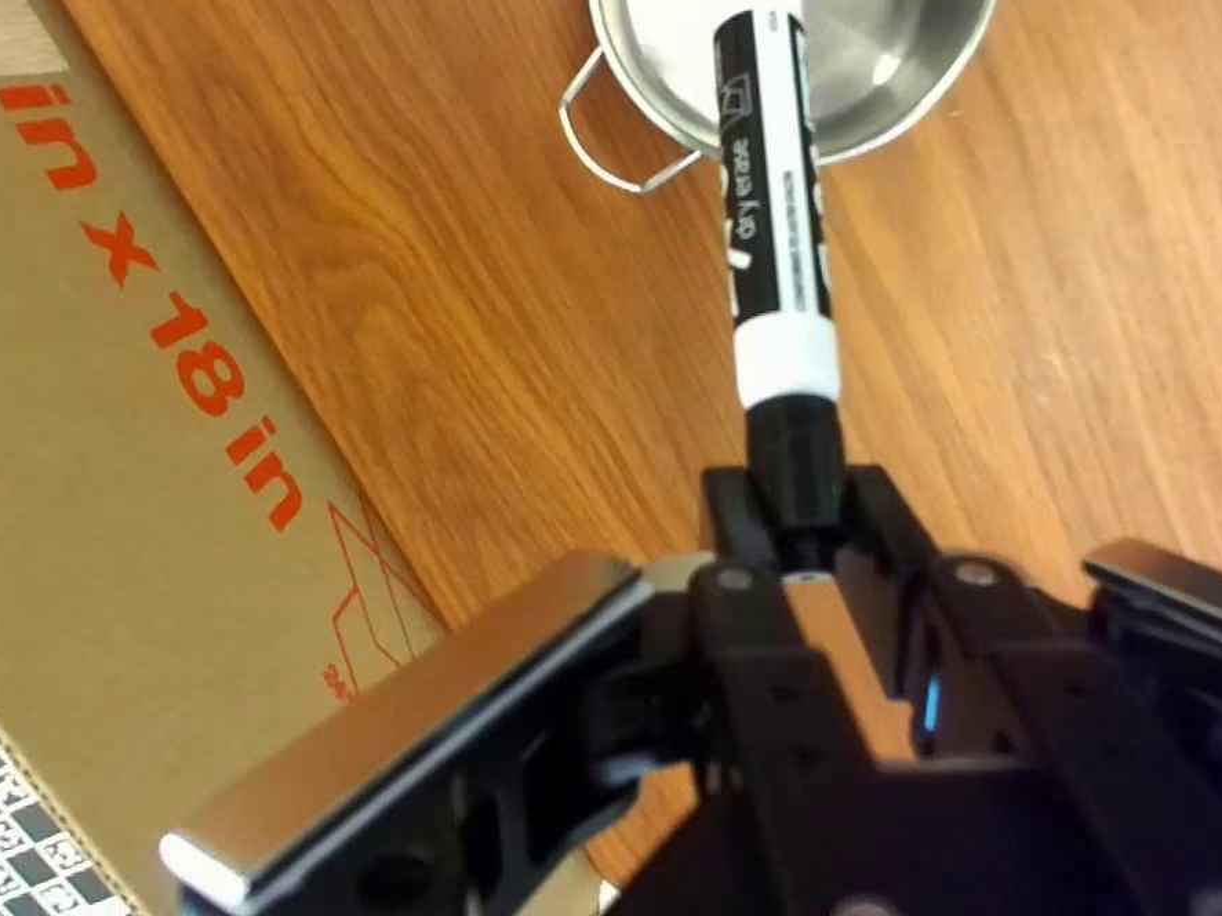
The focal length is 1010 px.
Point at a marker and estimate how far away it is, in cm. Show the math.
Pixel: (782, 331)
Edges: (729, 262), (825, 254)
Size in the image = √((825 - 729)² + (262 - 254)²) = 96 px
Actual size ≈ 1.7 cm
Depth = focal length × actual size / size in the image = 1010 × 1.7 / 96 = 17.9 cm
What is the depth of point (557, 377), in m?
0.352
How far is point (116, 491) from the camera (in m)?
0.272
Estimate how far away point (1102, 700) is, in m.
0.094
